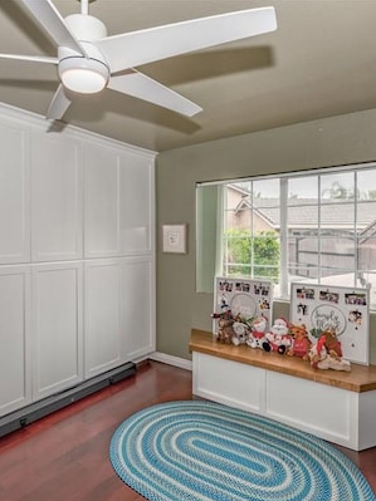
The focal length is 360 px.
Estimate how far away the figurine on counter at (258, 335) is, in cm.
316.4
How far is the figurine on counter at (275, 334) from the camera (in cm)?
301.2
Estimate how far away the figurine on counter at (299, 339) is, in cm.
292.0
